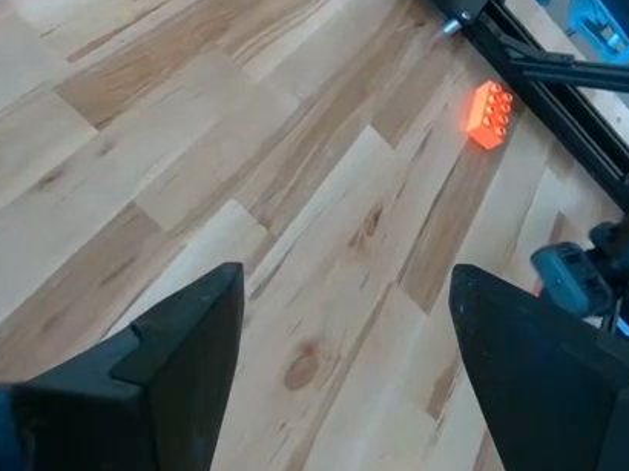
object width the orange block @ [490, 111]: 3.8 cm
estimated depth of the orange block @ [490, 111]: 48.3 cm
